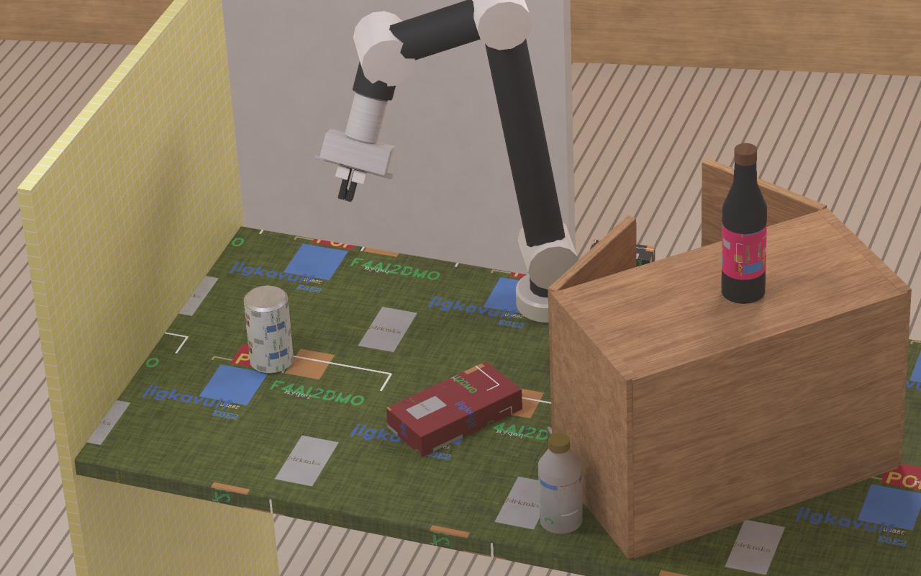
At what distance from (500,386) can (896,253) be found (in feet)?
6.276

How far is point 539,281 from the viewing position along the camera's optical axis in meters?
4.508

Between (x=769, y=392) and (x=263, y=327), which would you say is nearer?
(x=769, y=392)

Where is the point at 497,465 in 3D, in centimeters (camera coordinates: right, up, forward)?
(5.3, -25.5, 427.5)

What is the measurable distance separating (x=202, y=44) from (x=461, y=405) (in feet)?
2.292

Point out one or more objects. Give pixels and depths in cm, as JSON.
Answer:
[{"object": "bottle", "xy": [744, 232], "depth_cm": 397.9}, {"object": "can", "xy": [268, 329], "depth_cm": 442.2}]

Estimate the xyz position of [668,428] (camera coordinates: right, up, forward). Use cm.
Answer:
(27.9, -18.9, 399.2)

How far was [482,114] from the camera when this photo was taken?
221.47 inches

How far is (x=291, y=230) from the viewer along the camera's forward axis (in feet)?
19.515

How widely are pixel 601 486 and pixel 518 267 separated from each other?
172.4 centimetres

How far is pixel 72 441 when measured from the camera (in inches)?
169.65

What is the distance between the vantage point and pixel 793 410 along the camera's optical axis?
407.7 cm

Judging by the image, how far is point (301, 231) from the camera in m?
5.940

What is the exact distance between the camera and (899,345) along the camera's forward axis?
4101 millimetres

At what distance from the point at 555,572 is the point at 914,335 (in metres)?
0.988

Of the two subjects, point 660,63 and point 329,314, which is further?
point 660,63

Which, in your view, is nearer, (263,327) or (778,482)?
(778,482)

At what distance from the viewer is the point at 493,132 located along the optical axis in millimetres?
5640
